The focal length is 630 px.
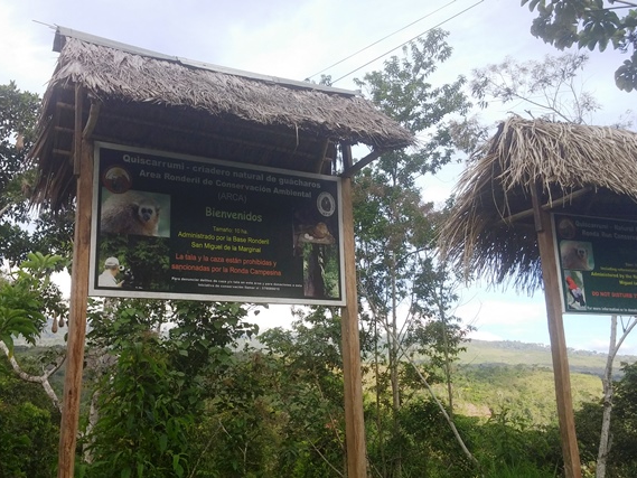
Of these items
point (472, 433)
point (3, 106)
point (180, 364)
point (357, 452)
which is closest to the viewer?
point (357, 452)

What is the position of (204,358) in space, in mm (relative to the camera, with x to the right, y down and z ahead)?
(-1023, 1073, 5653)

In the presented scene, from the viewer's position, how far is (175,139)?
4606 mm

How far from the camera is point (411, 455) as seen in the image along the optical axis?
7.00 m

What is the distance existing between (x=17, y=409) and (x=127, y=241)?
5.00 meters

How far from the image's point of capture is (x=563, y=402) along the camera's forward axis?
15.1ft

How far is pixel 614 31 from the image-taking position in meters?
3.73

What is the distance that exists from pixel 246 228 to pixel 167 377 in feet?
4.09

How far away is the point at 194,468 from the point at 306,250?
2014 millimetres

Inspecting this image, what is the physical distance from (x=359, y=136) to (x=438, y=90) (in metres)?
5.07

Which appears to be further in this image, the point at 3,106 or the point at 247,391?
the point at 3,106

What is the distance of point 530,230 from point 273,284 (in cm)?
280

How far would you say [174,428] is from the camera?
4132 millimetres

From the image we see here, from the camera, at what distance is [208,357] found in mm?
5656

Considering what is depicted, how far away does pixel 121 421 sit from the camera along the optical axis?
155 inches

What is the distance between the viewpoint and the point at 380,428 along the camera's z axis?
6996mm

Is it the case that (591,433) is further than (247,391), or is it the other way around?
(591,433)

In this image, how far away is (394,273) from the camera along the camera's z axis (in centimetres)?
765

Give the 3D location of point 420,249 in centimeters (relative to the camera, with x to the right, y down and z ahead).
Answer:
(127, 13, 779)

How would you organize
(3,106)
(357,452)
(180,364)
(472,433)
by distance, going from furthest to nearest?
(3,106), (472,433), (180,364), (357,452)

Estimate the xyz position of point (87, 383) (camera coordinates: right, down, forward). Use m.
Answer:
(-2.60, 1.63, 7.13)

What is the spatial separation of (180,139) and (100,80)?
93 centimetres
